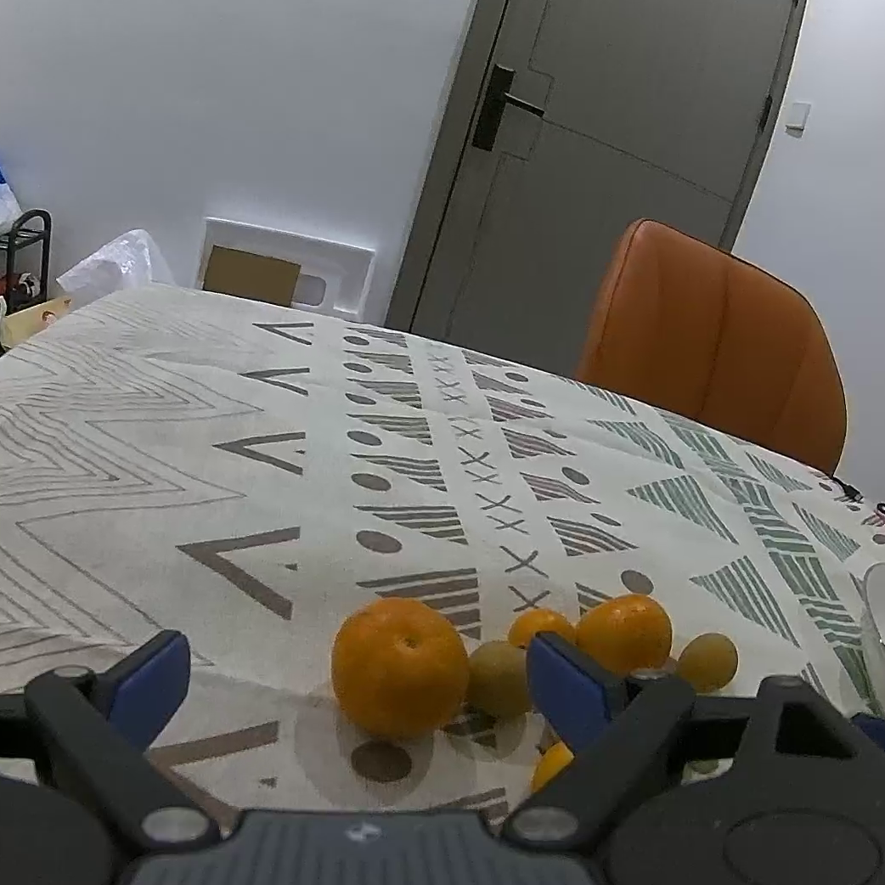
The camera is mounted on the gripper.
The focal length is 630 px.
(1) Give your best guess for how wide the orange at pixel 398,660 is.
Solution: It's about 4.0 cm across.
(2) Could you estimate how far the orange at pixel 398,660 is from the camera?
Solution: Looks like 16.9 cm.
